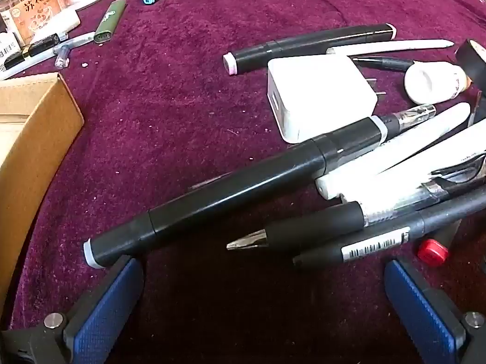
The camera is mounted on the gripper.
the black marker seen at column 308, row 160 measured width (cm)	1.4
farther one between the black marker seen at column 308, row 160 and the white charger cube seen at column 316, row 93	white charger cube
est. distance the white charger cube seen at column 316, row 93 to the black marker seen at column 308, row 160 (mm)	41
